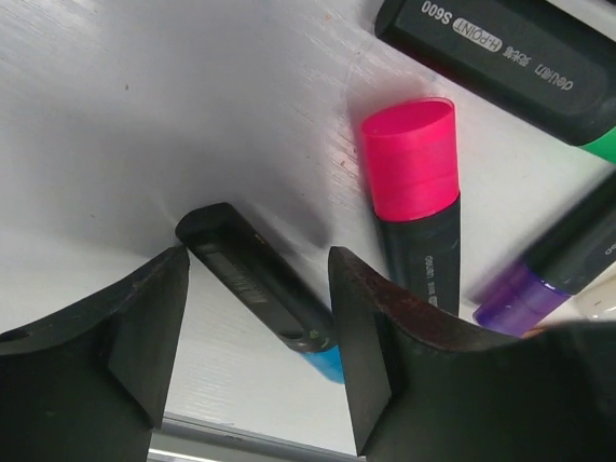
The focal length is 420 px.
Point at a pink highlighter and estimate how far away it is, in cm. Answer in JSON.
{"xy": [411, 149], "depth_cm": 11.4}
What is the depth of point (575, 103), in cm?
11.1
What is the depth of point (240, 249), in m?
0.13
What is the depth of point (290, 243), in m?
0.15
